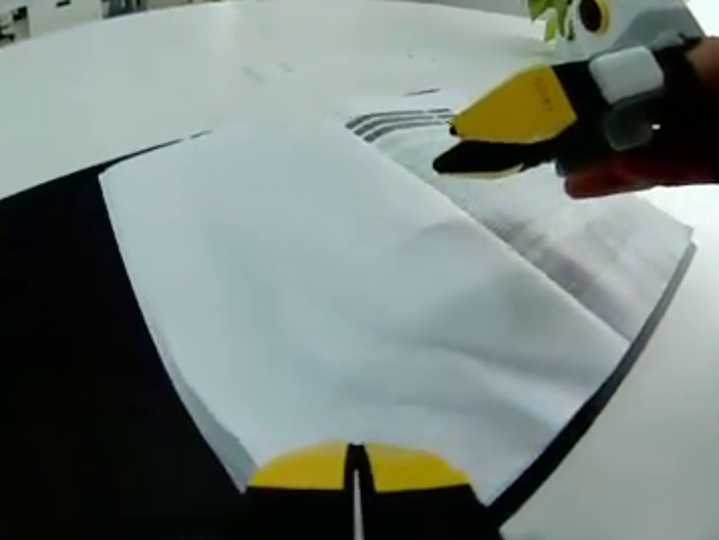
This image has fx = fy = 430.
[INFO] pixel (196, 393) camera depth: 153 mm
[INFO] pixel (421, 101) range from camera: 397 mm
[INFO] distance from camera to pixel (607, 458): 150 mm
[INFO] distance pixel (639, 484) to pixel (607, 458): 22 mm
